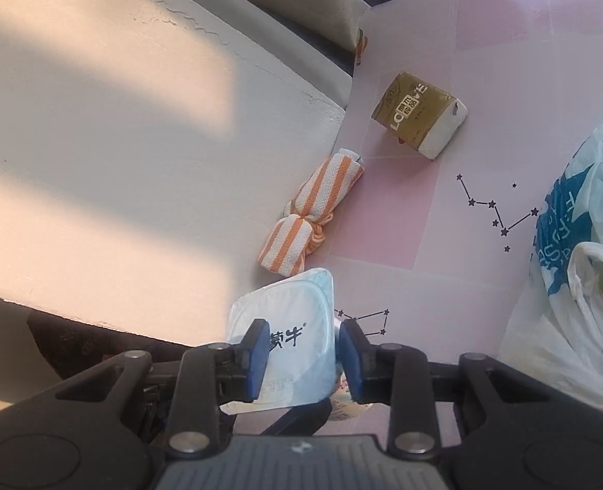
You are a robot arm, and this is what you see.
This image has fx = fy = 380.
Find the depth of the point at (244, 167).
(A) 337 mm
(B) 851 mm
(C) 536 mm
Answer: (A)
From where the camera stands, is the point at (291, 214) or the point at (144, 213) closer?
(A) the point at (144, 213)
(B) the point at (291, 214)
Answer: (A)
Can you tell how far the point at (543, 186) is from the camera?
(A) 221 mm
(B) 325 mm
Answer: (A)
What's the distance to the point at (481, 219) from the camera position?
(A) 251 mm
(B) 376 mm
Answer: (A)
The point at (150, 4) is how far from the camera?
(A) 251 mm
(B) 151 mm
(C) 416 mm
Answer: (A)
